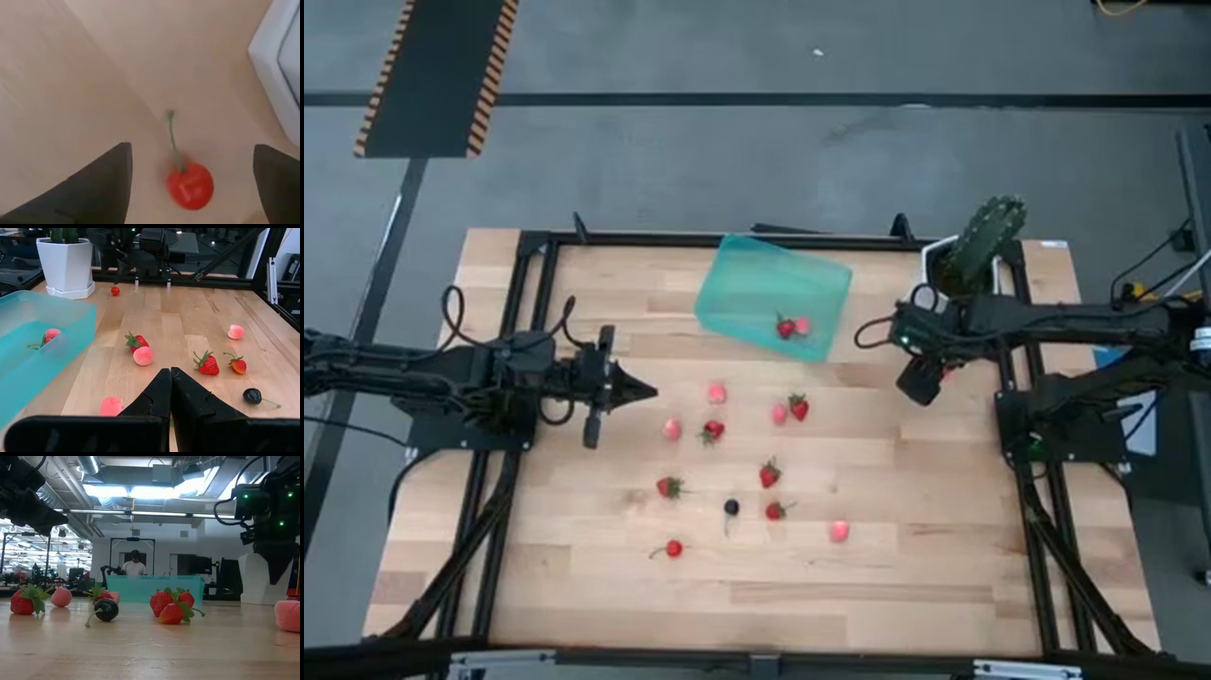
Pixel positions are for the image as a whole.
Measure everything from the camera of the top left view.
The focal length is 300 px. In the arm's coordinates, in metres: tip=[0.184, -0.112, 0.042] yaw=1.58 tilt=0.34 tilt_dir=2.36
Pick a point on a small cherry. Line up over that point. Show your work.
Small cherry: pixel (189, 186)
Going straight down, the gripper lands at: (162, 130)
Error right in the image ≈ 0.011 m
Error up in the image ≈ -0.028 m
Image right, in the arm's axes = (cos(yaw), sin(yaw)) = (cos(1.58), sin(1.58)) = (-0.009, 1.000)
Image up, in the arm's axes = (-sin(yaw), cos(yaw)) = (-1.000, -0.009)
Move = error right × image right + error up × image up = 0.011 × (-0.009, 1.000) + (-0.028) × (-1.000, -0.009) = (0.028, 0.011) m
Goal = tip + move = (0.184, -0.112) + (0.028, 0.011) = (0.212, -0.101) m
Length of the move = √(0.028² + 0.011²) = 0.030 m
Already lined up (within 0.02 m)? 0.030 ≥ 0.02, so no
